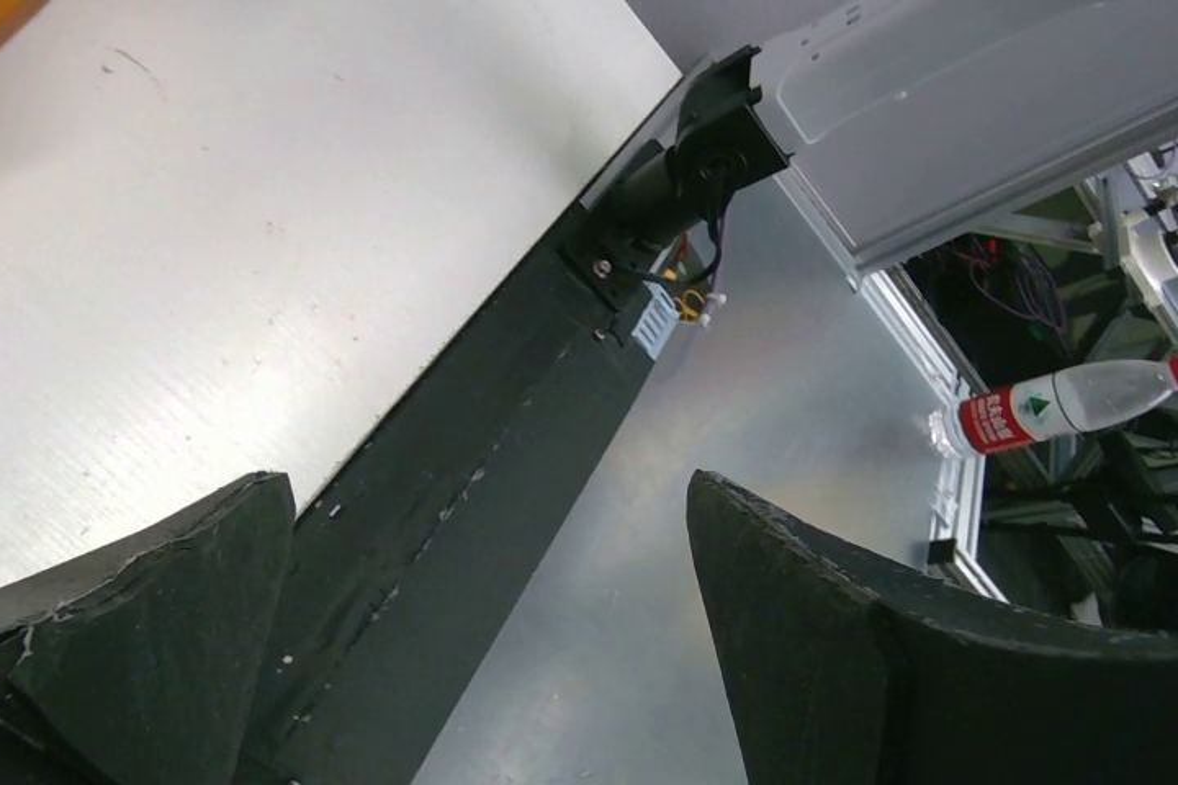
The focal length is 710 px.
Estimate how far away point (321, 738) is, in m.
0.335
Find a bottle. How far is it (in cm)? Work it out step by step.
Pixel: (1093, 396)
Edges: (1049, 375), (1063, 434)
Apparent span = √((1063 − 1049)² + (434 − 375)²) = 61 px
Physical span ≈ 6.1 cm
Depth = focal length × physical span / apparent span = 710 × 6.1 / 61 = 71.0 cm
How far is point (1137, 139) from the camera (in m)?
0.607
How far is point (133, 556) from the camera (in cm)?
9.4
